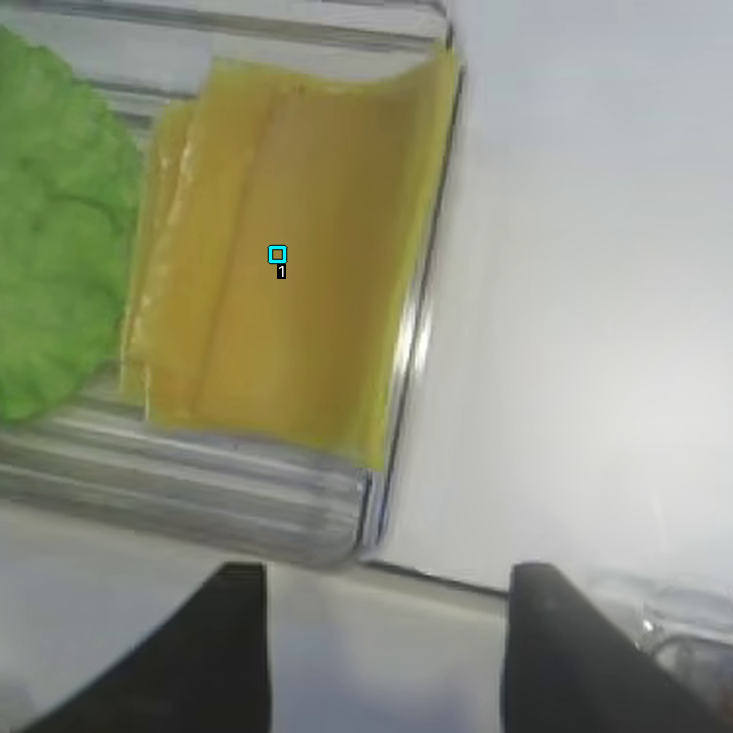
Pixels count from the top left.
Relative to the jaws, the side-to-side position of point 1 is 2.9 cm left.
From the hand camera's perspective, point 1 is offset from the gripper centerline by 2.6 cm up.
